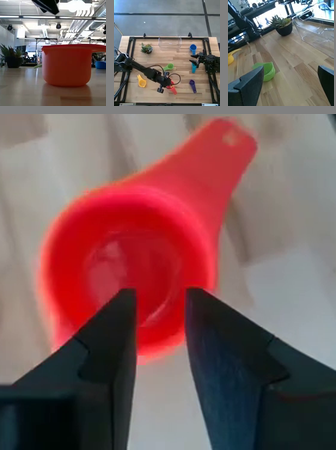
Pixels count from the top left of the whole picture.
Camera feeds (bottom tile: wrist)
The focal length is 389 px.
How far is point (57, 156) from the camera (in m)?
0.252
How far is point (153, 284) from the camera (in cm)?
21.2
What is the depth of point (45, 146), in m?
0.253
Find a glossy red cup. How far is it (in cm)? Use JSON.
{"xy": [133, 271], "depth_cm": 21.4}
